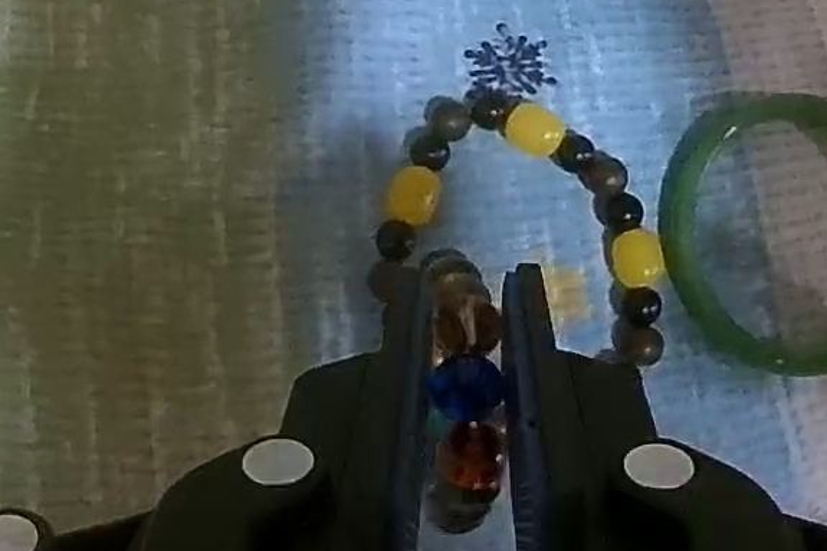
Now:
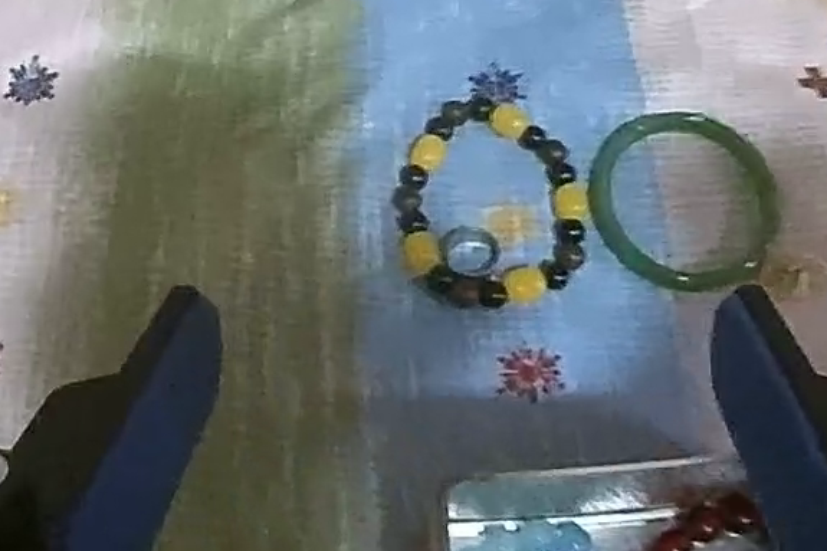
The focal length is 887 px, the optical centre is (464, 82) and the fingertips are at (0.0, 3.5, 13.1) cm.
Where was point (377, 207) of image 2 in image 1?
[342, 295]
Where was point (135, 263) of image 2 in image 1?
out of view
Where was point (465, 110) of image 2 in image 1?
[464, 113]
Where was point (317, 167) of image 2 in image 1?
[243, 235]
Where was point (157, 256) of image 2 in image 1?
[25, 423]
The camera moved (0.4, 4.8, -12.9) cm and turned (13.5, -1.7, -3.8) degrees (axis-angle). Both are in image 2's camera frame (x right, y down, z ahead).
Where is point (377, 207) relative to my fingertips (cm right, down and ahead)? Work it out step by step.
Match in image 1: (342, 295)
Lens distortion: small
Corrected for the turn = (342, 295) rotated by (-13.5, 1.7, 3.8) degrees = (337, 524)
Shift in y = 524 - 207 = 317 px
Pixels from centre = 524 - 82 = 442 px
Depth = (focal length * move down - pixels from centre * move ahead) / shift = (887 * 4.8 - 442 * (-12.9)) / 317 = (4257.6 - (-5701.8)) / 317 = 9959.4 / 317 = 31.4 cm
Right of the camera = (x - centre x) * depth / focal length = (377 - 464) * 31.4 / 887 = -3.1 cm
Down from the camera = (y - centre y) * depth / focal length = (207 - 82) * 31.4 / 887 = 4.4 cm
From the fingertips = (right, down, depth) - fingertips = (-3.1, 4.4, 31.4) - (0.0, 3.5, 13.1) = (-3.1, 0.9, 18.3) cm
Between the fingers? no
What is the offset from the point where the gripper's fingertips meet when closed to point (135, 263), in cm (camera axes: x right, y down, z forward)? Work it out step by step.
Match in image 1: out of view, so can't triangulate
Depth: about 28.2 cm
Right of the camera: about -11.1 cm
Down from the camera: about 6.2 cm
From the fingertips = (right, down, depth) - fingertips = (-11.1, 6.2, 28.2) - (0.0, 3.5, 13.1) = (-11.1, 2.7, 15.1) cm
Between the fingers? no
